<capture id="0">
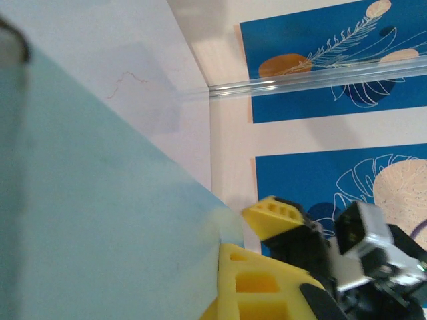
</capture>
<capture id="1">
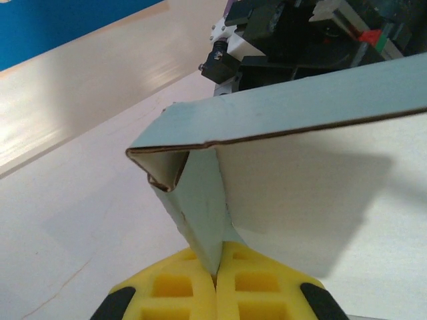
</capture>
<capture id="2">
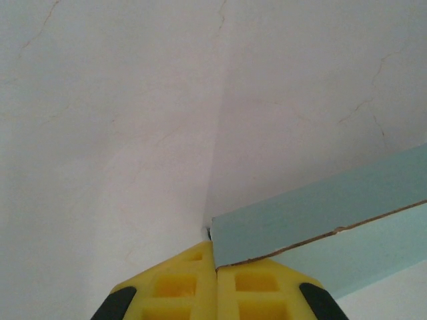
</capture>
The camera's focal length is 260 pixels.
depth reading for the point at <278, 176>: 23.6 centimetres
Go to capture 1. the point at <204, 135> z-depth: 5.2 centimetres
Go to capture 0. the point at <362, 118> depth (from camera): 77.9 centimetres
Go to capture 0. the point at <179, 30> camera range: 56.3 centimetres
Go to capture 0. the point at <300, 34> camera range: 65.4 centimetres
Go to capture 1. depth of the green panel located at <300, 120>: 4.9 centimetres
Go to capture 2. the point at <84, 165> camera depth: 22.6 centimetres
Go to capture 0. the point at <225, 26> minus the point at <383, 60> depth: -14.1 centimetres
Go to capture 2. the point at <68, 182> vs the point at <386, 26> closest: the point at <68, 182>
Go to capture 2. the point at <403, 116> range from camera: 25.3 centimetres
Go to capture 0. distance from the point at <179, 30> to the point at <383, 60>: 60.6 centimetres
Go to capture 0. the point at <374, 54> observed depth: 73.4 centimetres
